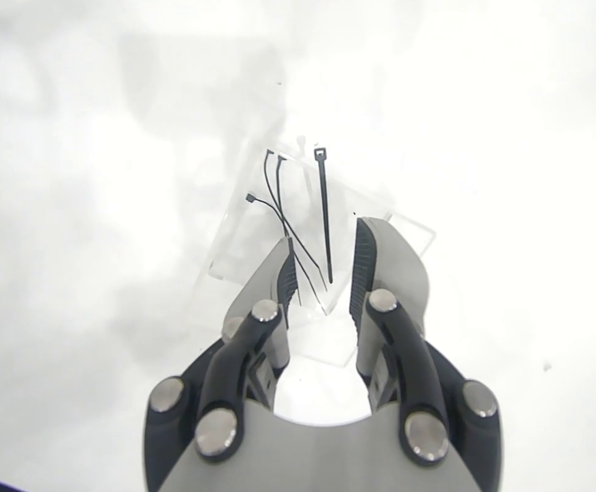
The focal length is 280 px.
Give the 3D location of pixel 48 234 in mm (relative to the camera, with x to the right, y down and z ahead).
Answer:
(-132, -6, 160)

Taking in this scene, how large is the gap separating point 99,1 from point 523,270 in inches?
11.47

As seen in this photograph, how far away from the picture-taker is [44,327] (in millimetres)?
183

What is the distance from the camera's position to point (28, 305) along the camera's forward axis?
0.579ft

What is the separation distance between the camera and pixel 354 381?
229 mm

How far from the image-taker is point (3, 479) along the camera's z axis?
0.230 meters

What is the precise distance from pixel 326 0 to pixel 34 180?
0.166m

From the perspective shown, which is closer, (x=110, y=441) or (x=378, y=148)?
(x=378, y=148)

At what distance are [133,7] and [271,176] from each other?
0.296 ft

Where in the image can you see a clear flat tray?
[239, 241]

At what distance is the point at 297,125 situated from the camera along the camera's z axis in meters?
0.145

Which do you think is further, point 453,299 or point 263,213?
point 453,299

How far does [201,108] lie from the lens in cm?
14.0

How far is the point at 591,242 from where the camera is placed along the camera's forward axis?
187 mm

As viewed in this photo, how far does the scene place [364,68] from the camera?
135 mm

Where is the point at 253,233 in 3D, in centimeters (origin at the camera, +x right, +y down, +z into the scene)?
(-2.6, -0.8, 16.9)

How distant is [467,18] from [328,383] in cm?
25.5

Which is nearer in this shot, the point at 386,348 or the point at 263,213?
the point at 386,348
